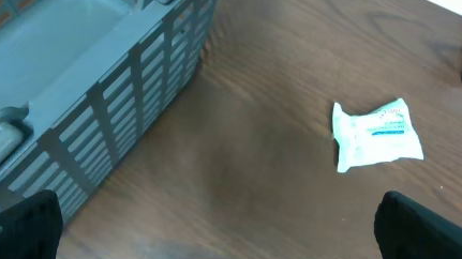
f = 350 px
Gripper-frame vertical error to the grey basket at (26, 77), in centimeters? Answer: 10 centimeters down.
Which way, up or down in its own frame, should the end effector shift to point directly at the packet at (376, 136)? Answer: Down.
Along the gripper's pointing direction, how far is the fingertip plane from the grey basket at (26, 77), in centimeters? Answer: 32 centimeters.
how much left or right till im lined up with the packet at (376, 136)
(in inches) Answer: 8 inches right.
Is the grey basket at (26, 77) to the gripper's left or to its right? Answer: Left.
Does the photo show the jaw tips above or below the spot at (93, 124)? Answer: Below.
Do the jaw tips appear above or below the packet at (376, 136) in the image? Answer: Below.
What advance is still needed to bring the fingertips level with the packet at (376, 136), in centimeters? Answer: 29 centimeters.
